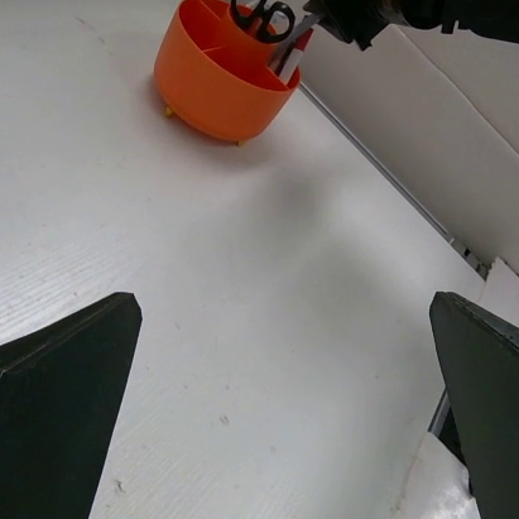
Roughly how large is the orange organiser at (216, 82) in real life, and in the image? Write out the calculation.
Real span ≈ 13.8 cm
Edges: (166, 33), (277, 114)
Apparent span = √((277 - 166)² + (114 - 33)²) = 137 px
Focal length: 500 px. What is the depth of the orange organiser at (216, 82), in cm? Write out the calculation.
Depth = focal length × real span / apparent span = 500 × 13.8 / 137 = 50.4 cm
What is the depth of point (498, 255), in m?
0.795
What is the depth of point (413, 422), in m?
0.492
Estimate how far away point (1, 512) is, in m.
0.083
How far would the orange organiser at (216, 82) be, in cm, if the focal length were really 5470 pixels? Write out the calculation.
Depth = focal length × real span / apparent span = 5470 × 13.8 / 137 = 551.0 cm
